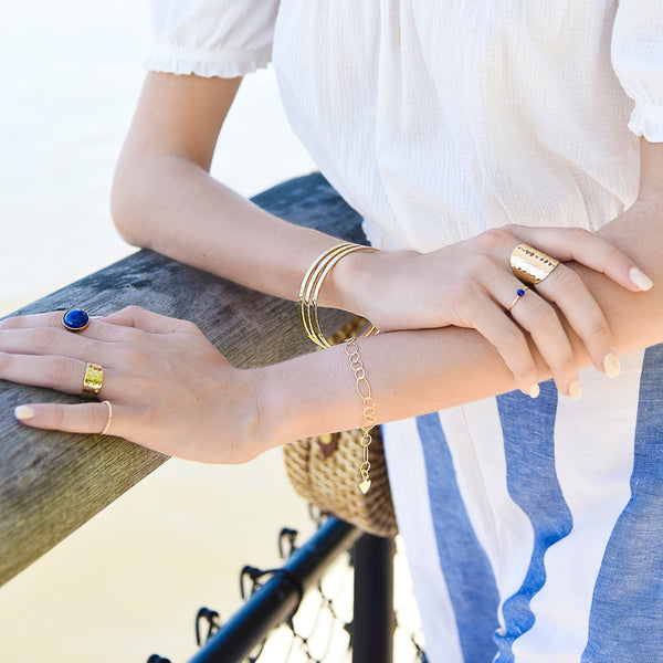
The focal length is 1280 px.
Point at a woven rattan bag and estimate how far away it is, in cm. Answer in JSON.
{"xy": [343, 479], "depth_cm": 96.7}
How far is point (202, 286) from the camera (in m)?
0.794
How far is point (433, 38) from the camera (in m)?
0.776
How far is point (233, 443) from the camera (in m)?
0.708
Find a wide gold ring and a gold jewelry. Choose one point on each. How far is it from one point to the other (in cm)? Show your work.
Wide gold ring: pixel (530, 264), depth ≈ 71.9 cm
Gold jewelry: pixel (367, 409), depth ≈ 72.7 cm
Difference in the image plane ≈ 12.3 cm
Depth difference = 72.7 − 71.9 = 0.8 cm
Total distance = √(difference in the image plane² + depth difference²) = √(12.3² + 0.8²) = 12.3 cm
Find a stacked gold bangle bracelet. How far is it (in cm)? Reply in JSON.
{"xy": [315, 291], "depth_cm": 80.2}
